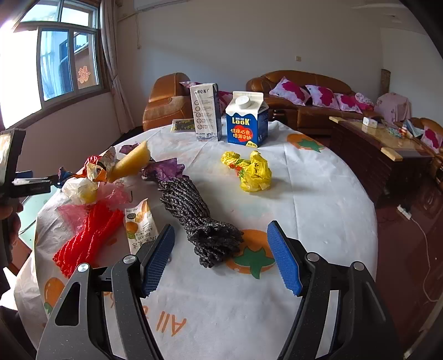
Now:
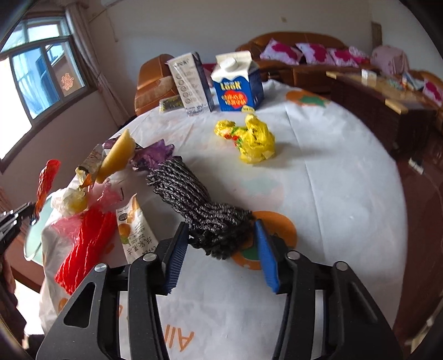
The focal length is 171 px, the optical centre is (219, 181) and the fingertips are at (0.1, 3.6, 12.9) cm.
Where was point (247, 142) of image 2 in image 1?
[248, 173]
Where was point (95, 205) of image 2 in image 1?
[103, 201]
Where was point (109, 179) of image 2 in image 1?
[121, 181]
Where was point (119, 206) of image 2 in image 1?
[128, 206]
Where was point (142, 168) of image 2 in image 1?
[151, 179]
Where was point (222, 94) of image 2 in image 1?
[232, 127]
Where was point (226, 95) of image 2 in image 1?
[235, 129]
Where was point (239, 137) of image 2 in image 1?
[242, 168]
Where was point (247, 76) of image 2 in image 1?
[257, 114]
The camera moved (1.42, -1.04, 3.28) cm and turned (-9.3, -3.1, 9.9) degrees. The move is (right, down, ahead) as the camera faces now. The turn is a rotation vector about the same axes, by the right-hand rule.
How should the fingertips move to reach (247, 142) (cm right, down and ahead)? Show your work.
Same point in image 1: (248, 173)
Lens distortion: small
With the camera's turn undone = (248, 173) rotated by (9.3, 3.1, -9.9) degrees = (254, 139)
Shift in x = 254 - 247 = 7 px, too small to triangulate
Estimated depth ≈ 17.5 cm
Right of the camera = (x - centre x) · depth / focal length = (247 - 219) · 17.5 / 171 = 2.9 cm
Down from the camera = (y - centre y) · depth / focal length = (142 - 181) · 17.5 / 171 = -4.0 cm
Offset = (right, down, depth) - fingertips = (2.9, -4.0, 17.5) - (0.1, 3.6, 12.9) = (2.8, -7.6, 4.6) cm
Would closing now pinch that exact spot? no
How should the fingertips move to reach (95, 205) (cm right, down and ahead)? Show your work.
Same point in image 1: (103, 201)
Lens distortion: too large to triangulate
Estimated depth ≈ 17.1 cm
Right of the camera ≈ -15.4 cm
Down from the camera ≈ 3.0 cm
Offset = (right, down, depth) - fingertips = (-15.4, 3.0, 17.1) - (0.1, 3.6, 12.9) = (-15.5, -0.6, 4.2) cm
Would closing now pinch that exact spot? no
